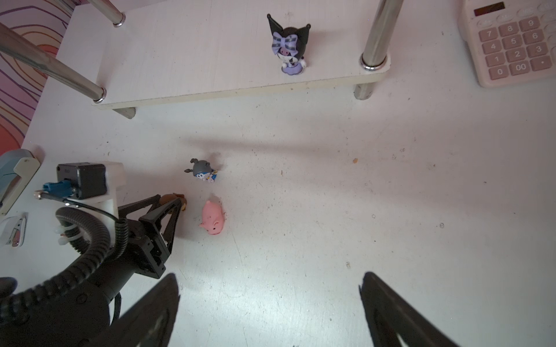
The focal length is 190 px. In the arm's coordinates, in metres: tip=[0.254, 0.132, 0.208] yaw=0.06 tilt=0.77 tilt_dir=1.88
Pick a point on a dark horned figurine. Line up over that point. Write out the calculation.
Dark horned figurine: pixel (289, 42)
Where the gripper would land: (300, 250)
Offset right in the picture ≈ 0.005 m (measured parallel to the ground, though from here the point appears left of the landing spot)
Offset up in the picture ≈ 0.217 m
Picture right, in the arm's axes = (cos(yaw), sin(yaw)) = (cos(0.06), sin(0.06)) = (0.998, 0.060)
Picture up, in the arm's axes = (-sin(yaw), cos(yaw)) = (-0.060, 0.998)
Move = offset right × picture right + offset up × picture up = 0.005 × (0.998, 0.060) + 0.217 × (-0.060, 0.998) = (-0.008, 0.217) m
Goal = tip + move = (0.254, 0.132) + (-0.008, 0.217) = (0.246, 0.349) m
Length of the move = √((-0.008)² + 0.217²) = 0.217 m
Lined up to begin with (within 0.02 m)? 0.217 ≥ 0.02, so no
